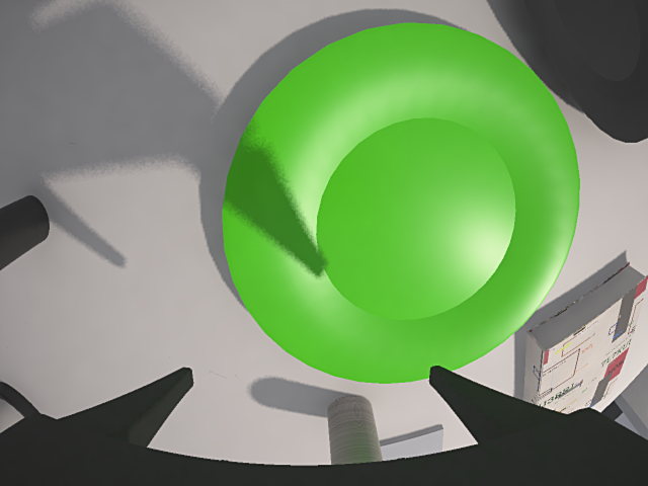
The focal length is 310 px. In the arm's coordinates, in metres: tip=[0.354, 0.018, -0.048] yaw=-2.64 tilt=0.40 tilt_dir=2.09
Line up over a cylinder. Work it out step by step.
Cylinder: pixel (352, 431)
Where the gripper would land: (309, 317)
Error right in the image ≈ 0.027 m
Error up in the image ≈ -0.082 m
Image right, in the arm's axes = (cos(yaw), sin(yaw)) = (cos(-2.64), sin(-2.64)) = (-0.877, -0.481)
Image up, in the arm's axes = (-sin(yaw), cos(yaw)) = (0.481, -0.877)
Move = error right · image right + error up · image up = 0.027 · (-0.877, -0.481) + (-0.082) · (0.481, -0.877) = (-0.063, 0.059) m
Target = tip + move = (0.354, 0.018) + (-0.063, 0.059) = (0.291, 0.077) m
Distance to move = √((-0.063)² + 0.059²) = 0.086 m
Already lined up (within 0.02 m)? 0.086 ≥ 0.02, so no
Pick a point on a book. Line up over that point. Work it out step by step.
Book: pixel (583, 345)
Where the gripper would land: (309, 317)
Error right in the image ≈ 0.215 m
Error up in the image ≈ -0.042 m
Image right, in the arm's axes = (cos(yaw), sin(yaw)) = (cos(-2.64), sin(-2.64)) = (-0.877, -0.481)
Image up, in the arm's axes = (-sin(yaw), cos(yaw)) = (0.481, -0.877)
Move = error right · image right + error up · image up = 0.215 · (-0.877, -0.481) + (-0.042) · (0.481, -0.877) = (-0.209, -0.067) m
Target = tip + move = (0.354, 0.018) + (-0.209, -0.067) = (0.145, -0.049) m
Distance to move = √((-0.209)² + (-0.067)²) = 0.219 m
Already lined up (within 0.02 m)? 0.219 ≥ 0.02, so no
